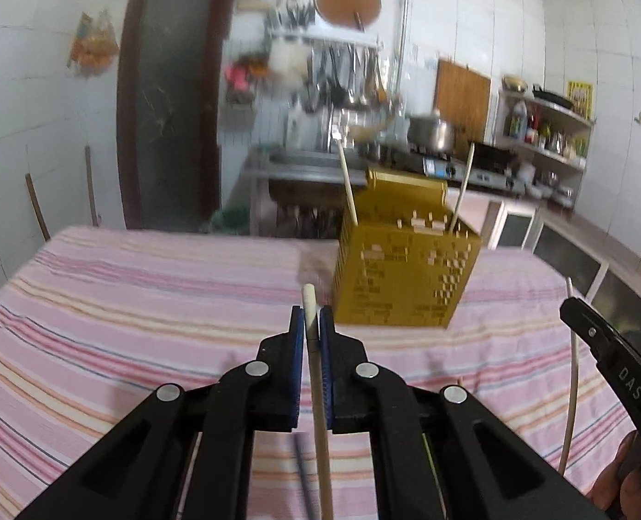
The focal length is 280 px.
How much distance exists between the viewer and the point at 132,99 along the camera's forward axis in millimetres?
1146

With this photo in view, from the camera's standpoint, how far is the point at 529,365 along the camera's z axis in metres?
0.27

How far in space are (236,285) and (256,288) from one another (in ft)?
0.09

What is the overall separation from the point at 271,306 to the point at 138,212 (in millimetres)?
1617

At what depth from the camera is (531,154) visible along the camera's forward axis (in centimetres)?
162.8

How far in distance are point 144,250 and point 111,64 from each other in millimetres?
1534

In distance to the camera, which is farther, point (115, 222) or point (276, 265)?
point (115, 222)

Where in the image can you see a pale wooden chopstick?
(318, 394)

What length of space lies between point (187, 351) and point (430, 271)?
270mm

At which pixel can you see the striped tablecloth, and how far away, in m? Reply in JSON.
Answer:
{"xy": [127, 320], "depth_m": 0.267}

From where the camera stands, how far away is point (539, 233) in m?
1.24

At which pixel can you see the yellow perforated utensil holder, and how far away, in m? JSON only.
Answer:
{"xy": [403, 274], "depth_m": 0.298}

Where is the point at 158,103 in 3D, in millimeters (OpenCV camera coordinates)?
(-888, -853, 1204)

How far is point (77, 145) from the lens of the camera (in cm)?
108.8

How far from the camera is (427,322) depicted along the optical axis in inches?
13.17

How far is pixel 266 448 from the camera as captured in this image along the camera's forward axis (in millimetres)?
187

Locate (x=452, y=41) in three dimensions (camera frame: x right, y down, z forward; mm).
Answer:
(840, -1332, 1225)

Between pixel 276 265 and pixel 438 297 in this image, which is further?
pixel 276 265

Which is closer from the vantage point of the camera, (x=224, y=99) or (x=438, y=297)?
(x=438, y=297)

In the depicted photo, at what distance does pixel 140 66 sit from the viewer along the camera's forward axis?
3.471ft
